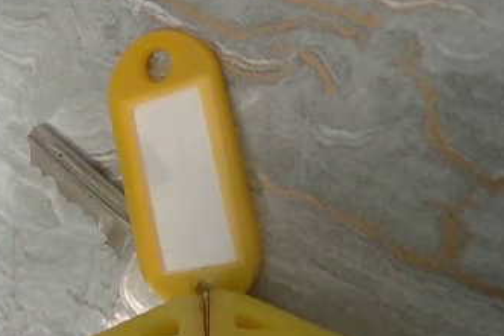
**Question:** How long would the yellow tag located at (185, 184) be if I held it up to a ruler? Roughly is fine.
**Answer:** 43 millimetres

